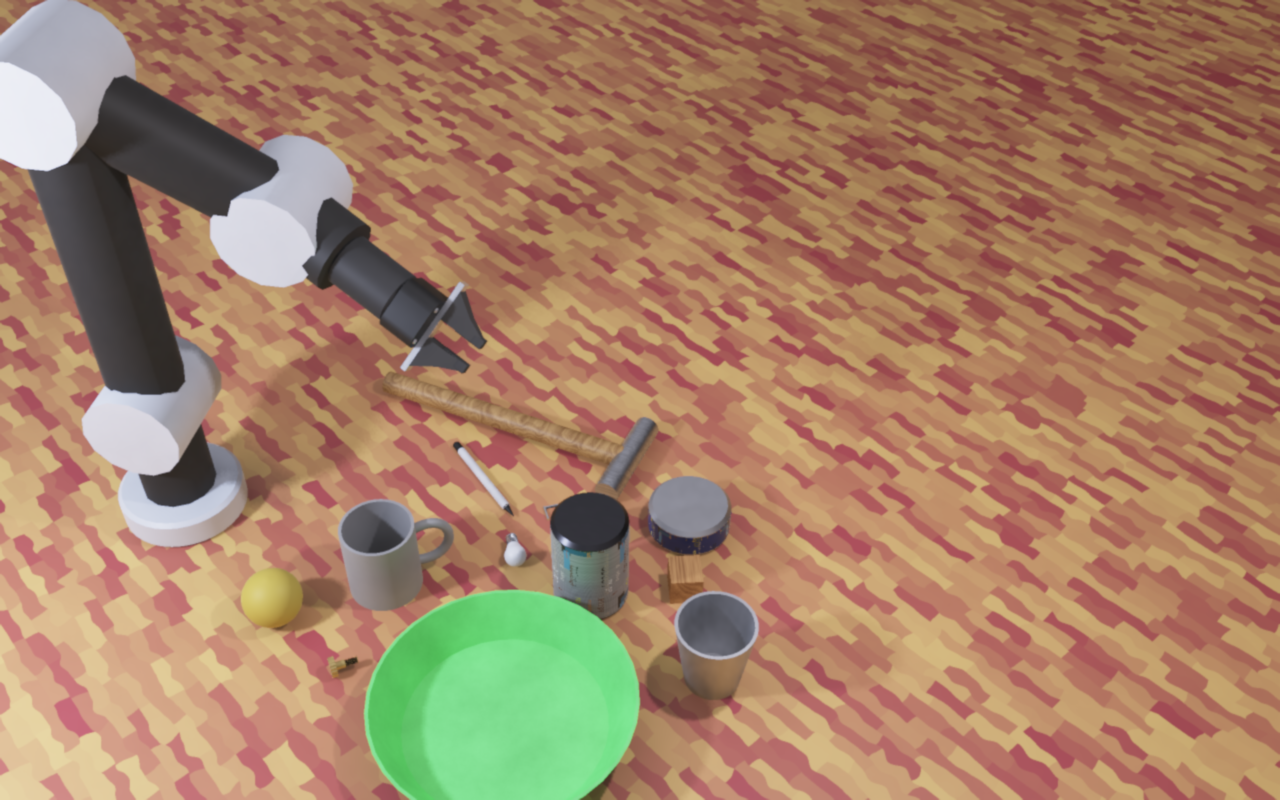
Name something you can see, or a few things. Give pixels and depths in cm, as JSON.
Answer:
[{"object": "hammer", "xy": [537, 429], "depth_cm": 140.6}, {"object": "block", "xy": [684, 577], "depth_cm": 124.6}]

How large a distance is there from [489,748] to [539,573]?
20.4cm

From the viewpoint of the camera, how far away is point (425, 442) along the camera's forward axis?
4.662ft

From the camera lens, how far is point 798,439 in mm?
1433

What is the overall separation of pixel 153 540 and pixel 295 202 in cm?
41.8

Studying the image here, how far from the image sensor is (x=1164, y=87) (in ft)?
6.62

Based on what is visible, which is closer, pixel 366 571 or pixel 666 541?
pixel 366 571

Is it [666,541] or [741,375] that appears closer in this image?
[666,541]

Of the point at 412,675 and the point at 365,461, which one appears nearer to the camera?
the point at 412,675

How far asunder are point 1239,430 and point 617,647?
30.58 inches

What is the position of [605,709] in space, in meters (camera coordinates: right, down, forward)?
(-0.031, 0.281, 1.169)

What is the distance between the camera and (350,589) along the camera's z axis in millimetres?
1261

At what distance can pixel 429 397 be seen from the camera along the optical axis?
4.739ft

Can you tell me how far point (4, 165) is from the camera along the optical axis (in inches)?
71.27

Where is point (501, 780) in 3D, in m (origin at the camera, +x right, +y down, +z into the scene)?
(-0.120, 0.330, 1.115)

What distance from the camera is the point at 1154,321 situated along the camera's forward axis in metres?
1.59

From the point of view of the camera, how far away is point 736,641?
119.2cm

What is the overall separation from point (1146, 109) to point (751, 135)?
618mm
